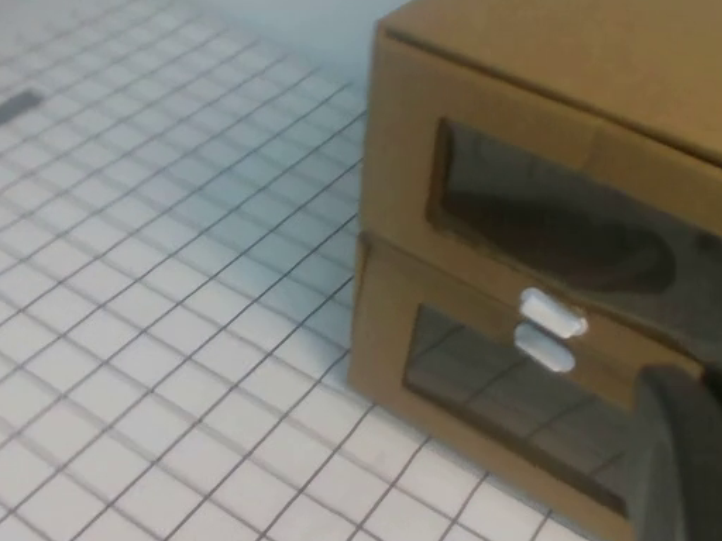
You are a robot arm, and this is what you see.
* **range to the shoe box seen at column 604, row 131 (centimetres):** 39.0
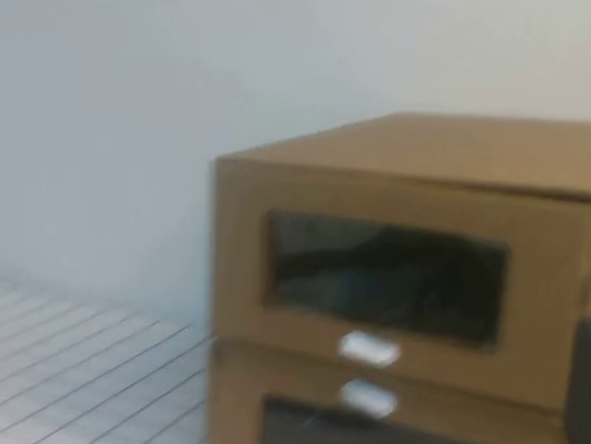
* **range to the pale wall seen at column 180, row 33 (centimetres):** 97.0
